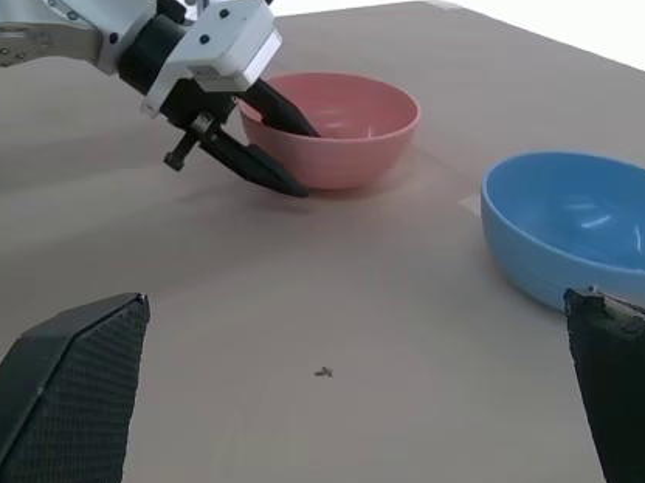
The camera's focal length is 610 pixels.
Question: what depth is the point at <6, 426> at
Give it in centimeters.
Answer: roughly 6.1 cm

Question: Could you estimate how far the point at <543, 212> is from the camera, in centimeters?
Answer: roughly 39.7 cm

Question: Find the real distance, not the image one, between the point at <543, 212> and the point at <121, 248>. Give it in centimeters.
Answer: roughly 26.6 cm

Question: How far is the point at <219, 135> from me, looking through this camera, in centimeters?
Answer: roughly 38.7 cm

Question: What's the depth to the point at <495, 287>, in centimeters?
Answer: roughly 36.2 cm

